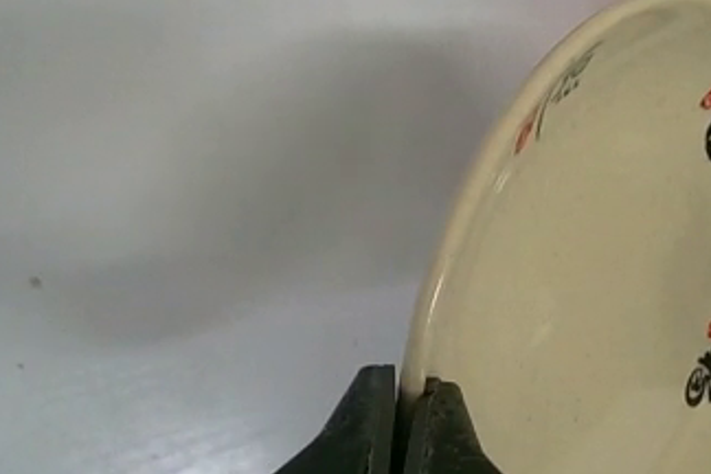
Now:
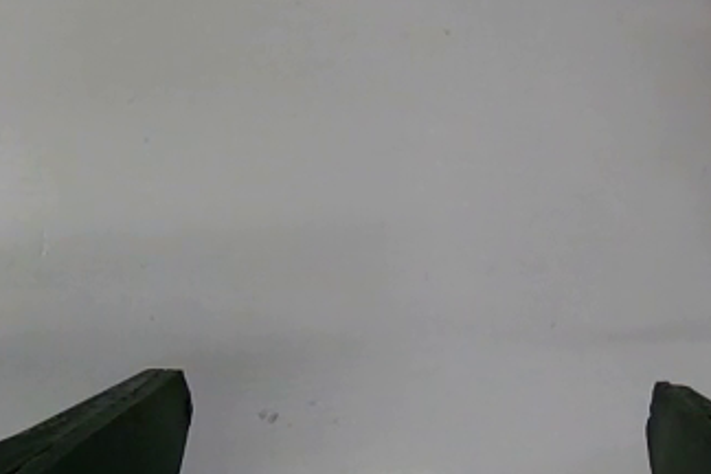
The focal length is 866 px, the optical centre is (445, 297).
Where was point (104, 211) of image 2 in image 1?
out of view
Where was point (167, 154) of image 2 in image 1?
out of view
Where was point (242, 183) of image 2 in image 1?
out of view
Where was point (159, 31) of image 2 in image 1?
out of view
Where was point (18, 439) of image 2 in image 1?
on the gripper
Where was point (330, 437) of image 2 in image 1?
out of view
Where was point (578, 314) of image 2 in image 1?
out of view
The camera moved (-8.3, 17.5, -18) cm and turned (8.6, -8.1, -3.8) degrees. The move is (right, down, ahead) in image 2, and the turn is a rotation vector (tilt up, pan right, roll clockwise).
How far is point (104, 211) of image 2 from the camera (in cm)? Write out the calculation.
Match in image 1: out of view, so can't triangulate
Depth: about 33.2 cm
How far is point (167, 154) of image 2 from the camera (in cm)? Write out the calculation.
Match in image 1: out of view, so can't triangulate
Depth: about 34.5 cm
